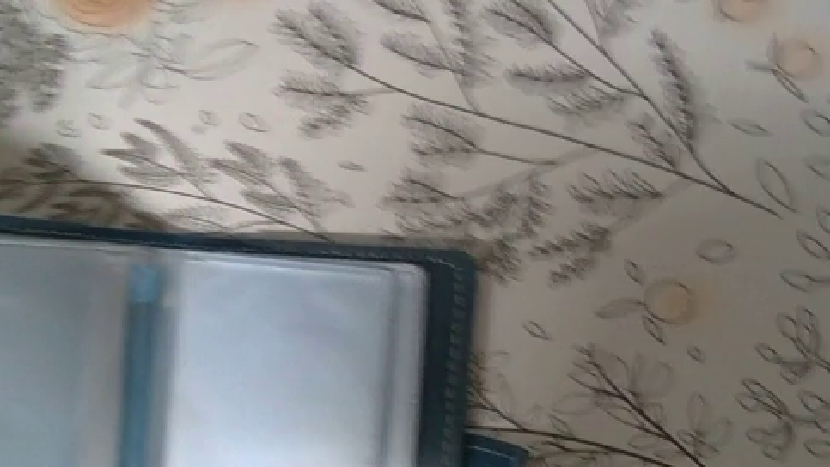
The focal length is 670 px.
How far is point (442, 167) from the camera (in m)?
0.16
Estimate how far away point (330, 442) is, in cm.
16.0
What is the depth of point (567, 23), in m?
0.15
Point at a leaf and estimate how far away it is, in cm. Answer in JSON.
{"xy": [768, 175], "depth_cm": 13.6}
